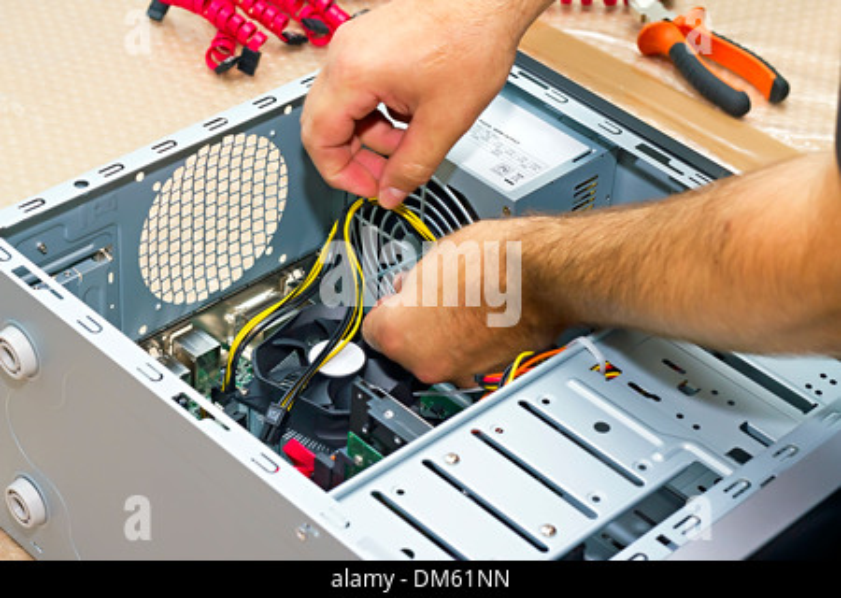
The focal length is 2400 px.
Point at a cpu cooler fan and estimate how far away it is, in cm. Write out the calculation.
Position in the image: (329, 378)
Opposite edges: (253, 363), (419, 387)
Span in pixels = √((419 - 253)² + (387 - 363)²) = 168 px
Physical span ≈ 10.2 cm
Distance = focal length × physical span / span in pixels = 2400 × 10.2 / 168 = 145.7 cm
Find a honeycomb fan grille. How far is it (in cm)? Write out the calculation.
Position in the image: (213, 219)
Opposite edges: (156, 296), (270, 141)
Span in pixels = √((270 - 156)² + (296 - 141)²) = 192 px
Physical span ≈ 12.0 cm
Distance = focal length × physical span / span in pixels = 2400 × 12.0 / 192 = 150.0 cm
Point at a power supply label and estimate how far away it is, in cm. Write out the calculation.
Position in the image: (513, 146)
Opposite edges: (455, 146), (589, 148)
Span in pixels = √((589 - 455)² + (148 - 146)²) = 134 px
Physical span ≈ 8.5 cm
Distance = focal length × physical span / span in pixels = 2400 × 8.5 / 134 = 152.2 cm
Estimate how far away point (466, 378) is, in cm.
143.8
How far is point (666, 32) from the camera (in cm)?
181.2
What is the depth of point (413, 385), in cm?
147.2
